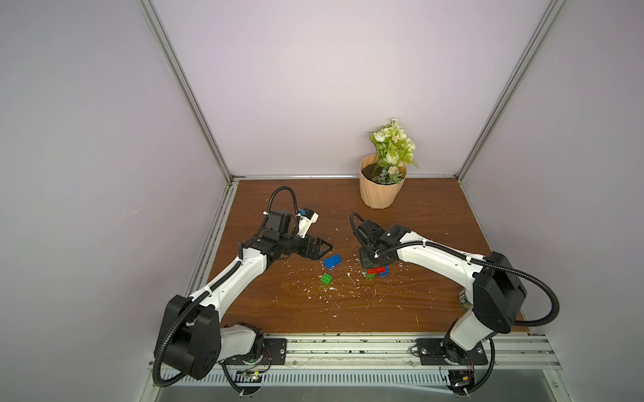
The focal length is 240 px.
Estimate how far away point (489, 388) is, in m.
0.685
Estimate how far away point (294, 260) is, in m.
0.951
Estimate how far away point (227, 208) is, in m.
1.151
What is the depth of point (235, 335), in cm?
56.3
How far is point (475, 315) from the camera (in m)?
0.487
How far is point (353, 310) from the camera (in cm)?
83.1
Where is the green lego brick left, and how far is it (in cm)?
(326, 278), 88.4 cm
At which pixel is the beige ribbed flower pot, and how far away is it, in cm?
(375, 195), 100.3 cm
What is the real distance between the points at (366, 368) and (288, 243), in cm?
44.1
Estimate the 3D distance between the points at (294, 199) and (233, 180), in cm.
67.4
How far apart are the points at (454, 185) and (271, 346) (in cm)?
110.2
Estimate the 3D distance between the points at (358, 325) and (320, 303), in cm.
14.6
